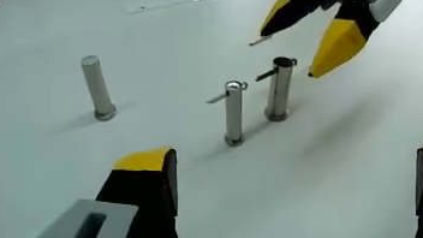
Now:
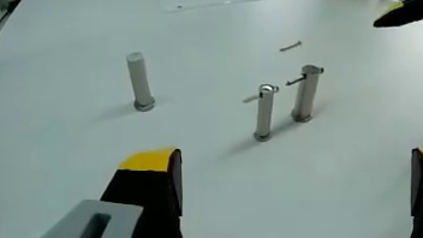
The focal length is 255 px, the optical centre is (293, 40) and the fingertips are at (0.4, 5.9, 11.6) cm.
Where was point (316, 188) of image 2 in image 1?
[299, 194]
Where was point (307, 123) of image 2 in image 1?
[282, 122]
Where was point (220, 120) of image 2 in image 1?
[186, 125]
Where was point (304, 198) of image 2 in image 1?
[287, 208]
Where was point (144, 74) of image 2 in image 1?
[101, 79]
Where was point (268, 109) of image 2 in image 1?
[238, 109]
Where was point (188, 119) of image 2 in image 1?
[153, 125]
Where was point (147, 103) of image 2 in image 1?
[107, 112]
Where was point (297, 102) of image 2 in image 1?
[270, 100]
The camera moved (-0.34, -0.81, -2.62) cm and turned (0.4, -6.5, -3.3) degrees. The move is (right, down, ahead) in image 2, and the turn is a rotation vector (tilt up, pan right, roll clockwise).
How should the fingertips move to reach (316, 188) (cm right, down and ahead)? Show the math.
Same point in image 1: (299, 194)
Lens distortion: large, but it has little effect on this depth
Without the rotation = (299, 194) rotated by (-0.4, 6.5, 3.3) degrees = (319, 198)
Shift in y = 198 - 188 = 10 px
Pixels from centre = 198 - 40 = 158 px
Depth = (focal length * move down - pixels from centre * move ahead) / shift = (255 * (-0.81) - 158 * (-2.62)) / 10 = (-206.55 - (-413.96)) / 10 = 207.41 / 10 = 20.7 cm
Right of the camera ~ 2.2 cm
Down from the camera ~ 13.7 cm
From the fingertips = (right, down, depth) - fingertips = (2.2, 13.7, 20.7) - (0.4, 5.9, 11.6) = (1.8, 7.8, 9.1) cm
Between the fingers? no
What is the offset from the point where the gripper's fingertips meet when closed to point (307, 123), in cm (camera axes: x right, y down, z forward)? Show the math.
Same point in image 1: (282, 122)
Lens distortion: small
Without the rotation = (282, 122) rotated by (-0.4, 6.5, 3.3) degrees = (306, 124)
Shift in x = 306 - 307 = -1 px, too small to triangulate
Depth by eye ~ 27.9 cm
Right of the camera ~ 1.6 cm
Down from the camera ~ 9.4 cm
From the fingertips = (right, down, depth) - fingertips = (1.6, 9.4, 27.9) - (0.4, 5.9, 11.6) = (1.2, 3.5, 16.3) cm
Between the fingers? no
